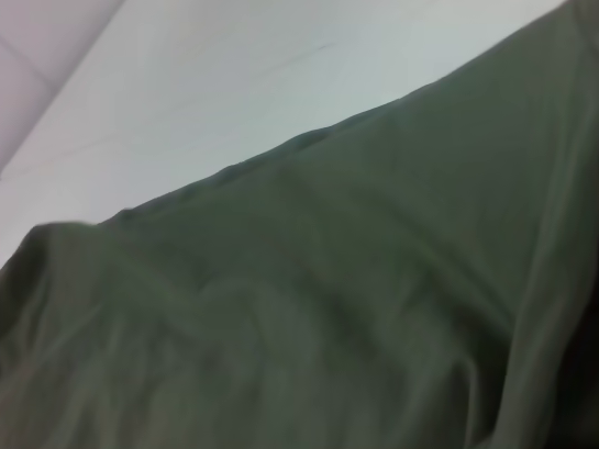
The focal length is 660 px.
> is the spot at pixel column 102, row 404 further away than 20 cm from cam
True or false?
true
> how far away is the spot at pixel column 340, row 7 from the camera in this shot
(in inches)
~22.0 in
